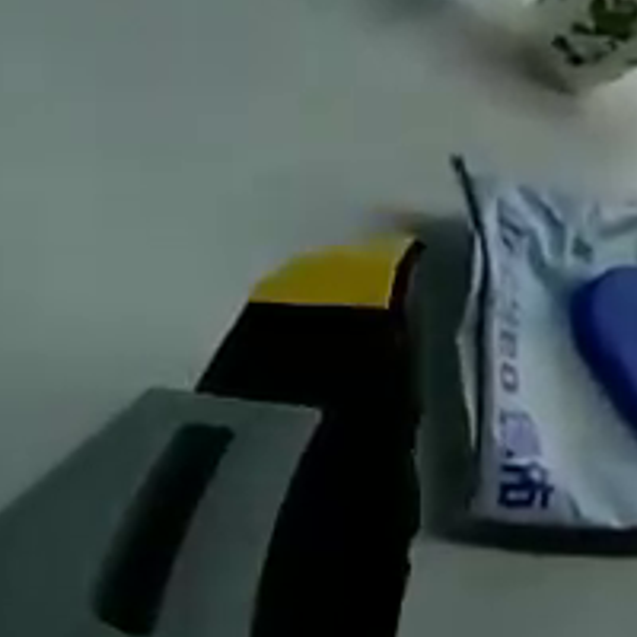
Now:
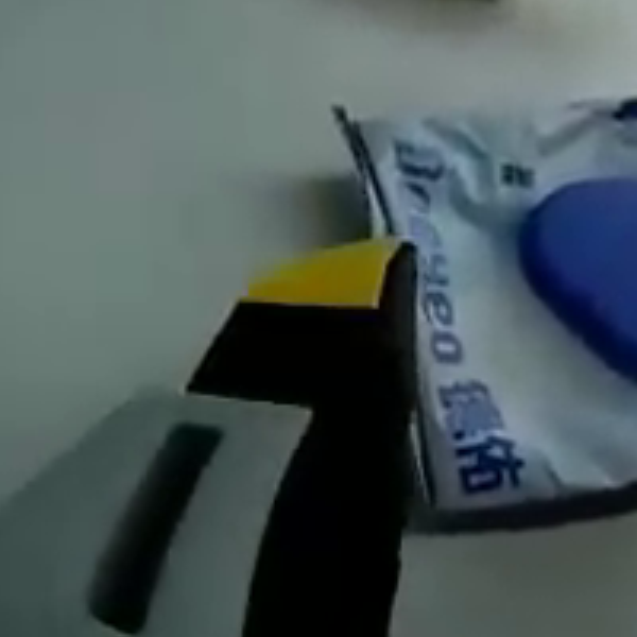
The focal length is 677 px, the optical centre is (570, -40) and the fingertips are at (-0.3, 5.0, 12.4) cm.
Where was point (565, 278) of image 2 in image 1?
[604, 345]
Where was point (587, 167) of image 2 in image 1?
[633, 256]
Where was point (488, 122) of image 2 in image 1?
[566, 200]
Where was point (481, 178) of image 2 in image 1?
[555, 244]
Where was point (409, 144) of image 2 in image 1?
[506, 203]
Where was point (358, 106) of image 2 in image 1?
[472, 161]
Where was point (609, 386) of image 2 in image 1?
[627, 443]
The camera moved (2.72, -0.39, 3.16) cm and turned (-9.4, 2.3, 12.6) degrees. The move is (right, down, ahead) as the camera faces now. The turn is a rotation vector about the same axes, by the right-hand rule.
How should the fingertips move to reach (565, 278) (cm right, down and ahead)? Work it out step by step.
Match in image 1: (604, 345)
Lens distortion: too large to triangulate
Estimated depth ≈ 16.6 cm
Right of the camera ≈ -0.2 cm
Down from the camera ≈ 8.5 cm
Offset = (right, down, depth) − fingertips = (-0.2, 8.5, 16.6) − (-0.3, 5.0, 12.4) = (0.1, 3.5, 4.2) cm
Would the fingertips close on that exact spot? no
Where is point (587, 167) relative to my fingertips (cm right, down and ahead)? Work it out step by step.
Match in image 1: (633, 256)
Lens distortion: too large to triangulate
Estimated depth ≈ 21.2 cm
Right of the camera ≈ 0.5 cm
Down from the camera ≈ 6.7 cm
Offset = (right, down, depth) − fingertips = (0.5, 6.7, 21.2) − (-0.3, 5.0, 12.4) = (0.8, 1.7, 8.8) cm
Would the fingertips close on that exact spot? no
